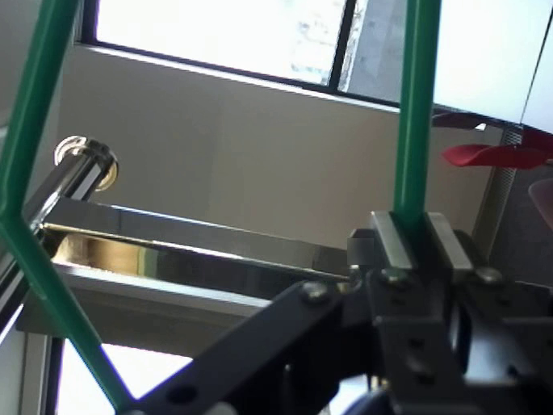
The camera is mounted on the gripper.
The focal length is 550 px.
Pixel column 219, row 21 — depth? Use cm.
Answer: roughly 332.6 cm
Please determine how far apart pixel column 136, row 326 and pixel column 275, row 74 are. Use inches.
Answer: roughly 70.5 in
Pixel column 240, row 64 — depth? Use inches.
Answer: roughly 132.9 in
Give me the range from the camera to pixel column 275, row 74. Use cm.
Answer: roughly 339.1 cm
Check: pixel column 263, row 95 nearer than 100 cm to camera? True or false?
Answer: false
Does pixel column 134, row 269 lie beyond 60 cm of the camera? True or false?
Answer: false
